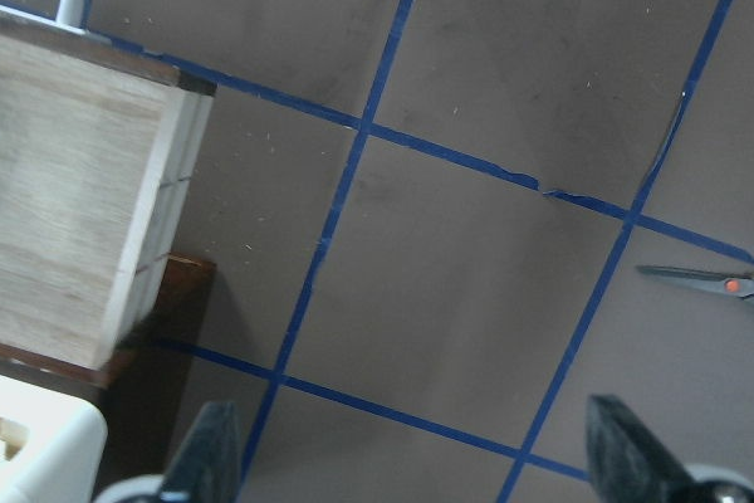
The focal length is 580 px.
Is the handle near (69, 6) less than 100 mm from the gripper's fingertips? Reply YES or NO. NO
